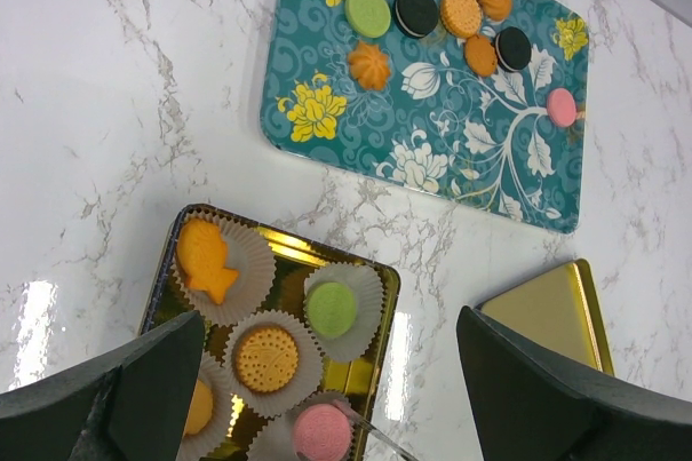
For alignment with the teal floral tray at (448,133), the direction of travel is right.
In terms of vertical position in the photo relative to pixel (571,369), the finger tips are further up.
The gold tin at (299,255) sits 19 cm from the gripper's fingertips.
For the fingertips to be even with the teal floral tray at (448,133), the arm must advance 30 cm.
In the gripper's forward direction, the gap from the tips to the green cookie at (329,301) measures 13 cm.
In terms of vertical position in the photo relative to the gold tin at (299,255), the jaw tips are further down.
